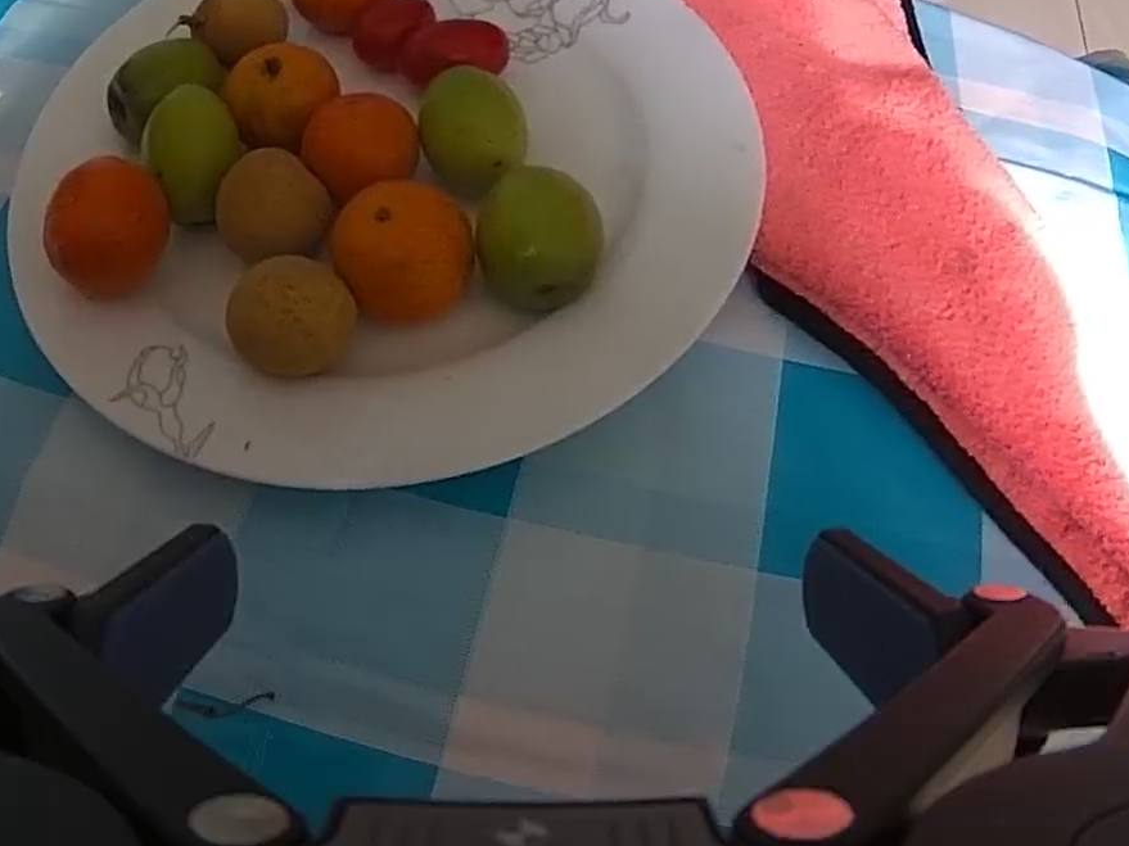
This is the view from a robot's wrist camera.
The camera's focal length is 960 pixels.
Would the green fruit seen at (542, 224) go between two walls 0.06 m apart? Format: JSON

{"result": true}

Estimate the camera's range to the pink towel. Report lengths in metres. Format: JSON

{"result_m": 0.223}

Guess how far the green fruit seen at (542, 224) is from the lens. Report lengths in metres. Format: JSON

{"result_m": 0.211}

I'm about to grab the orange seen at (400, 247). How wide is it (metres)? Format: JSON

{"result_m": 0.030}

Estimate the distance between the camera and the big white plate. Report lengths in metres. Format: JSON

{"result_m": 0.260}

